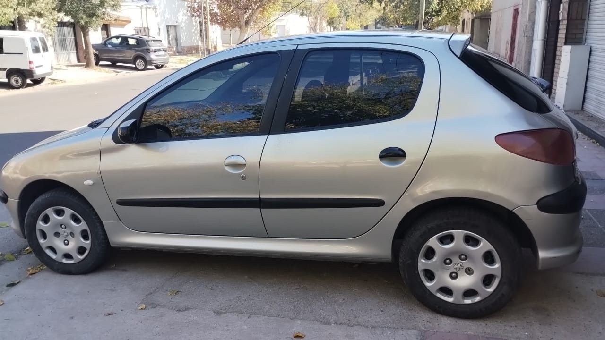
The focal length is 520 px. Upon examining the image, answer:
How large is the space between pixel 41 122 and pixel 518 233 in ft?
34.3

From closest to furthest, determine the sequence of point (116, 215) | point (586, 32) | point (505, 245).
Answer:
point (505, 245), point (116, 215), point (586, 32)

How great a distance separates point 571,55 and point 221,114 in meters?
8.33

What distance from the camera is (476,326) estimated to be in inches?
124

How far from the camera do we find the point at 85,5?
2209 cm

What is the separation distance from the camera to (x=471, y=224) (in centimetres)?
307

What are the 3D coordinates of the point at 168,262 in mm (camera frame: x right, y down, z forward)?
(-1084, 750, 4219)

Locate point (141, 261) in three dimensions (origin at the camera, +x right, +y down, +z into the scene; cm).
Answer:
(-132, 75, 425)

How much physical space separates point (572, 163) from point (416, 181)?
0.92 metres

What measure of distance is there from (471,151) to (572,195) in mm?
647

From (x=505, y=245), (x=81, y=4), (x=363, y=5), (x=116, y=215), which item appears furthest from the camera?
(x=363, y=5)

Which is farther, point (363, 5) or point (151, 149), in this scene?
point (363, 5)

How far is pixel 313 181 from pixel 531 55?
11.8 metres

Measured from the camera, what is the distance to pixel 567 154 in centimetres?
301

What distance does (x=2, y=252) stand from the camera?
448 centimetres

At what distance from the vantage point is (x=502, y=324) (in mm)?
3158

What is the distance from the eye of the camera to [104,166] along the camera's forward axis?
3695mm

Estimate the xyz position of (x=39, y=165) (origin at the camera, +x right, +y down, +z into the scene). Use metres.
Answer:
(-1.95, -0.03, 3.86)

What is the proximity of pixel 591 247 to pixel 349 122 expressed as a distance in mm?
2447

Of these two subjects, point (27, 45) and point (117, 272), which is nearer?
point (117, 272)

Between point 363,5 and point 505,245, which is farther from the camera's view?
point 363,5

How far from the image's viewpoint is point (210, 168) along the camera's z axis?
344 centimetres

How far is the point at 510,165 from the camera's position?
2.94 m
